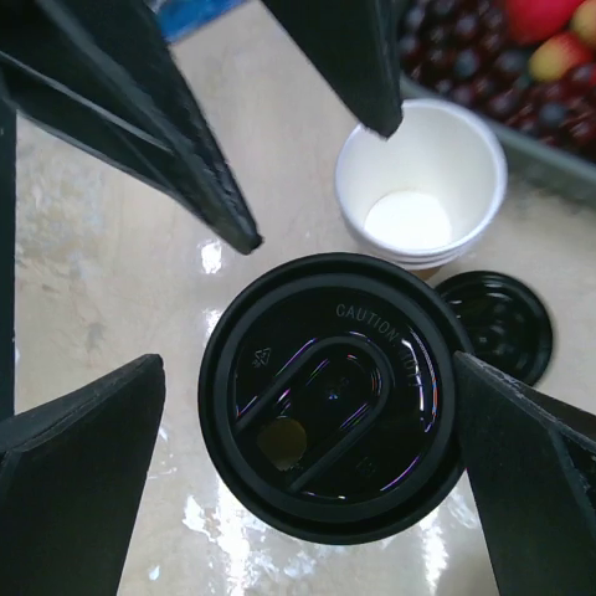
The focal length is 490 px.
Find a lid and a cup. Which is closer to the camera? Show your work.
Lid: at (505, 319), depth ≈ 32.4 cm
Cup: at (420, 191), depth ≈ 26.2 cm
Compare the depths: 26.2 < 32.4
Closer: cup
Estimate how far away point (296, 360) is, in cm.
14.4
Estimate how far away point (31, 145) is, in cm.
43.8
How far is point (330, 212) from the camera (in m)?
0.39
